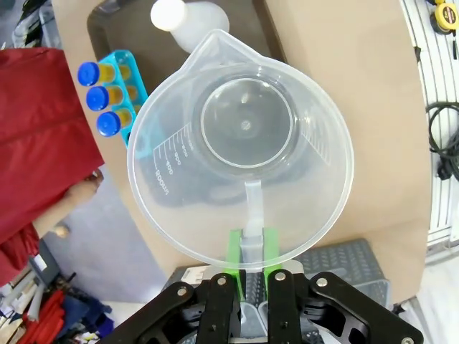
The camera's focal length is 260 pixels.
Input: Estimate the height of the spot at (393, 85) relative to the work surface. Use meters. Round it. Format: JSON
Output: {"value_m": 0.00}
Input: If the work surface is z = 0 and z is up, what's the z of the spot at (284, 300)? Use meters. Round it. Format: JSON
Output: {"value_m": 0.34}
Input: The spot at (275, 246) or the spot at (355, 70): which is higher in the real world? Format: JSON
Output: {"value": "spot at (275, 246)"}
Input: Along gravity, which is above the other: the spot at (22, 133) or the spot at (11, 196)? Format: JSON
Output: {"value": "spot at (11, 196)"}
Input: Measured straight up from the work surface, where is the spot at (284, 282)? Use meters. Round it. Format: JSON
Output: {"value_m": 0.33}
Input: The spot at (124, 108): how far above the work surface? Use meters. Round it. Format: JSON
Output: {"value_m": 0.07}
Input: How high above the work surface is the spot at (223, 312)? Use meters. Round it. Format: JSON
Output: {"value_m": 0.35}
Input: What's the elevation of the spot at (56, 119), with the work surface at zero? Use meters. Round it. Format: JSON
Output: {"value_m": 0.02}
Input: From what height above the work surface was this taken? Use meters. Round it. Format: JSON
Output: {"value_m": 0.40}
